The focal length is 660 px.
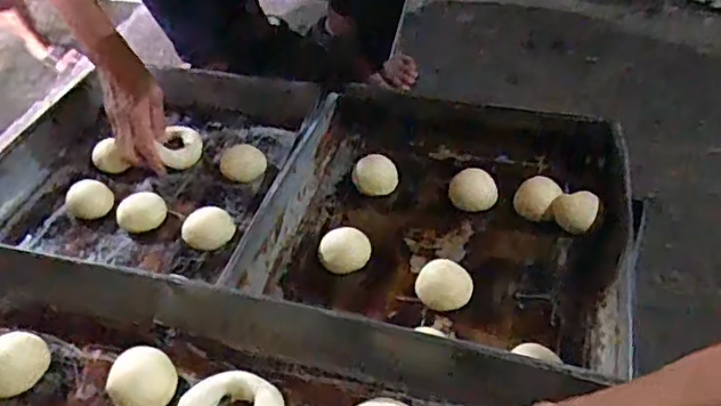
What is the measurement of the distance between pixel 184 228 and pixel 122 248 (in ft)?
0.282

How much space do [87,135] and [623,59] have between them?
87.8 centimetres

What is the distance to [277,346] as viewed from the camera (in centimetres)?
58.3

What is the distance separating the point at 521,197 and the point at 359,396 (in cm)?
35.5

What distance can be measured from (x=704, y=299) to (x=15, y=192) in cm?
90.9

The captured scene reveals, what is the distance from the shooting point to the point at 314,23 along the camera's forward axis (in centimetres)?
122.1

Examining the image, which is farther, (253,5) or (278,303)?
(253,5)

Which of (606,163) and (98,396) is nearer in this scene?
(98,396)

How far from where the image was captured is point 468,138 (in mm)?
856

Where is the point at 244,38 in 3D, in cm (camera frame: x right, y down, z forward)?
(-21.4, -30.4, 121.7)

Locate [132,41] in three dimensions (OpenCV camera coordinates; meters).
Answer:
(-0.460, -0.326, 1.333)

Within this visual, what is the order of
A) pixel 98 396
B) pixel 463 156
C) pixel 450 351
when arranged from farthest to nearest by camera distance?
pixel 463 156, pixel 98 396, pixel 450 351

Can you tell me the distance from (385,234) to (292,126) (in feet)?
0.873

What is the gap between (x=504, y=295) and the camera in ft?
2.270

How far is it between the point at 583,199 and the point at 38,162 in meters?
0.745

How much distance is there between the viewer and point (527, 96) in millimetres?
1071

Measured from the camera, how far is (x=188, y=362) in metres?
0.605

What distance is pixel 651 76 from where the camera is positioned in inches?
42.80

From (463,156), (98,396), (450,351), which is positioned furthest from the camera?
(463,156)

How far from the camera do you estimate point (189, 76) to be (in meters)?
0.946

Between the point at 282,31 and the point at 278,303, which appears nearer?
the point at 278,303

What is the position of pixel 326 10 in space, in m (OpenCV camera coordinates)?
(-0.060, -0.344, 1.179)

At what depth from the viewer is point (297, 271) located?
0.749m
